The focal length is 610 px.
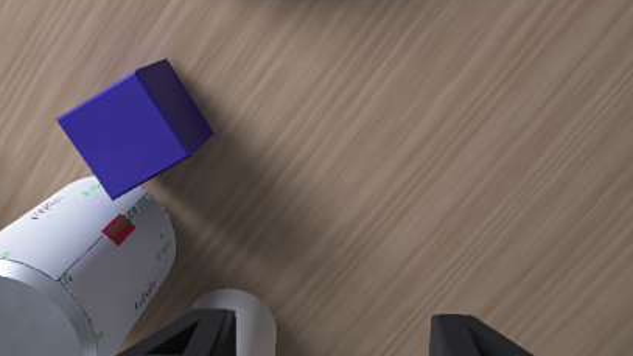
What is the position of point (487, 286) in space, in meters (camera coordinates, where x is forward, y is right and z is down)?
(0.338, 0.094, 0.060)

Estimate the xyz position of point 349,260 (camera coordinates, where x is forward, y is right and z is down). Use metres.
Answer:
(0.340, 0.018, 0.045)

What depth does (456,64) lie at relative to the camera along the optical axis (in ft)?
0.991

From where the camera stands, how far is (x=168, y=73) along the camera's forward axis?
0.303m

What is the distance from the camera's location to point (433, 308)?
345 millimetres

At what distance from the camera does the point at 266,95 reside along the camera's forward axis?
314 millimetres

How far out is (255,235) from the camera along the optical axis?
33.9 centimetres

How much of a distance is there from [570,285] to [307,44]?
0.193 metres

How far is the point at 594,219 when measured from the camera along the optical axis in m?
0.322

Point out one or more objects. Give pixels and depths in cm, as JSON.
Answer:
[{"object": "cube", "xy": [136, 128], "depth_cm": 27.7}, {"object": "can", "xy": [42, 299], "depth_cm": 23.3}]

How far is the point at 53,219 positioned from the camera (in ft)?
0.890

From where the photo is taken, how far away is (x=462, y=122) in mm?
311
